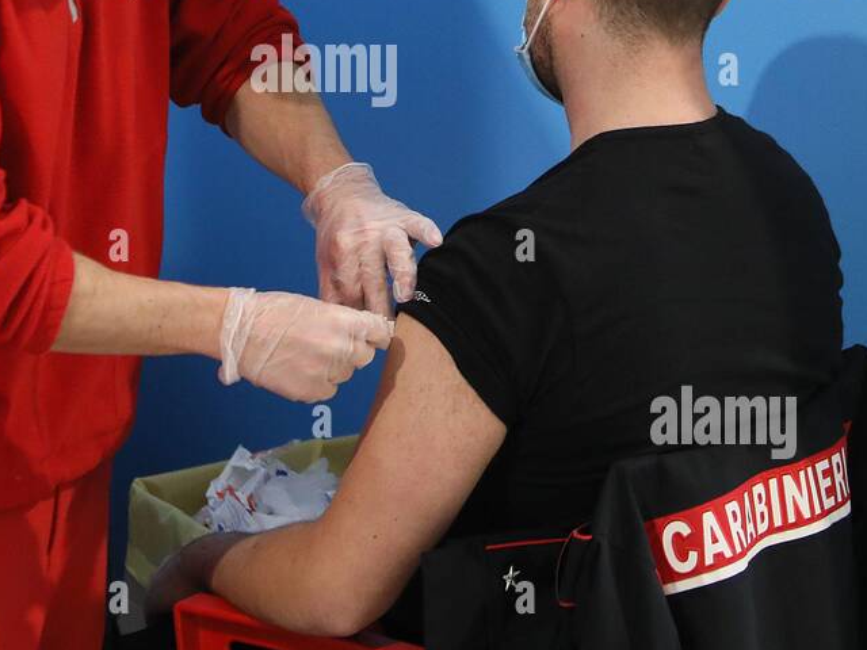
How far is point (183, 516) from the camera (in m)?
2.740
